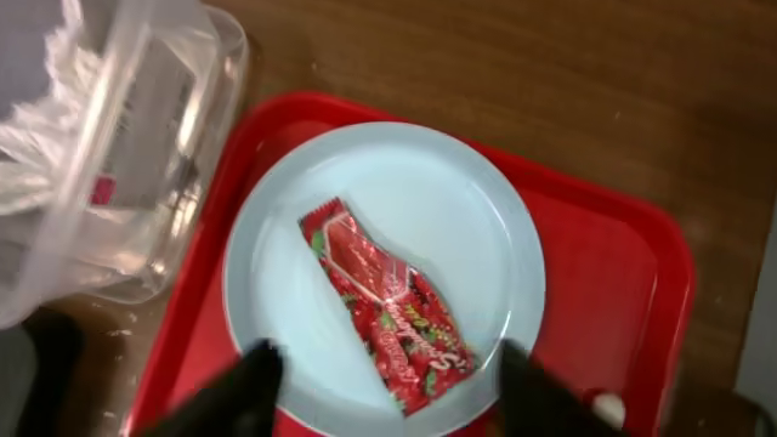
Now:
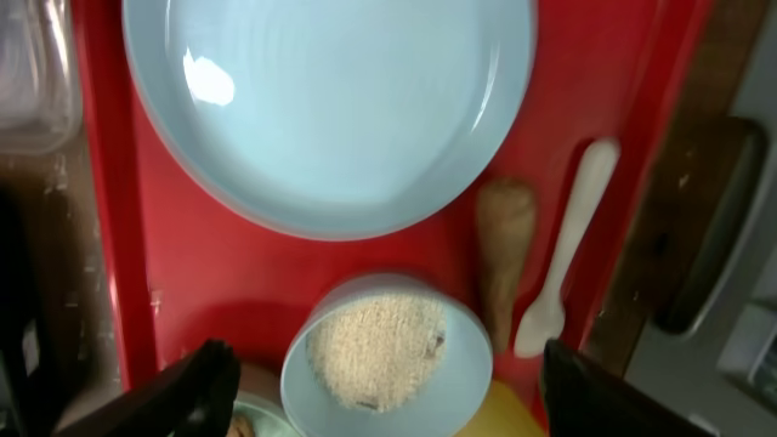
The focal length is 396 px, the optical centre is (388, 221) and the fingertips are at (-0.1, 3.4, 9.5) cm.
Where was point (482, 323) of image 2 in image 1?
out of view
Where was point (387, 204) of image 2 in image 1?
[401, 415]
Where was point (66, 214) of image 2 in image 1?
[117, 356]
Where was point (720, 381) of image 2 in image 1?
out of view
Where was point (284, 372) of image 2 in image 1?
out of view
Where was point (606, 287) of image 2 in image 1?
out of view
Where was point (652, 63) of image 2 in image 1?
[652, 332]
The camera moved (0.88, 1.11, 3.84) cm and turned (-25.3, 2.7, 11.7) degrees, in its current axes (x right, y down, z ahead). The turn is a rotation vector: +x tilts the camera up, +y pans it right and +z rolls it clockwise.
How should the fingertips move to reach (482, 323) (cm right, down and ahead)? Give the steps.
Same point in image 1: out of view, so can't triangulate
Estimated depth ~ 26.1 cm
Right of the camera = (x - centre x) * depth / focal length = (482 - 388) * 26.1 / 396 = 6.2 cm
Down from the camera = (y - centre y) * depth / focal length = (323 - 221) * 26.1 / 396 = 6.7 cm
Offset = (right, down, depth) - fingertips = (6.2, 6.7, 26.1) - (-0.1, 3.4, 9.5) = (6.3, 3.3, 16.6) cm
If I closed now, would that point be between the fingertips? no
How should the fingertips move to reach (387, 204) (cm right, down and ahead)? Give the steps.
Same point in image 1: (401, 415)
Lens distortion: small
Without the rotation = (401, 415) rotated by (25.3, -2.7, -11.7) degrees = (400, 223)
Shift in y = 223 - 204 = 19 px
Pixels from centre = 223 - 221 = 2 px
Depth = (focal length * move down - pixels from centre * move ahead) / shift = (396 * 1.11 - 2 * 3.84) / 19 = (439.56 - 7.68) / 19 = 431.88 / 19 = 22.7 cm
Right of the camera = (x - centre x) * depth / focal length = (387 - 388) * 22.7 / 396 = -0.1 cm
Down from the camera = (y - centre y) * depth / focal length = (204 - 221) * 22.7 / 396 = -1.0 cm
Offset = (right, down, depth) - fingertips = (-0.1, -1.0, 22.7) - (-0.1, 3.4, 9.5) = (0.0, -4.4, 13.2) cm
If I closed now, would that point be between the fingertips? no
